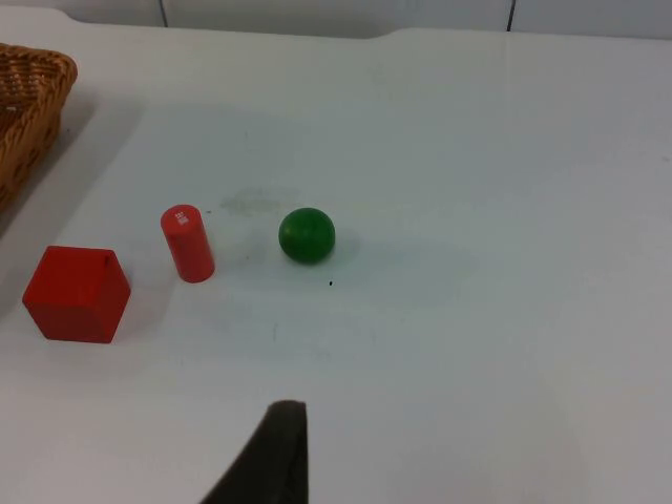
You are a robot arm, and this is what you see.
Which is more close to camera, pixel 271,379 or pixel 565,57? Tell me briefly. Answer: Pretty sure it's pixel 271,379.
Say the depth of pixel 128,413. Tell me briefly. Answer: I'd say 0.429 meters.
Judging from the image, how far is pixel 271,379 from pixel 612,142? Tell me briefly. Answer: approx 0.390 meters
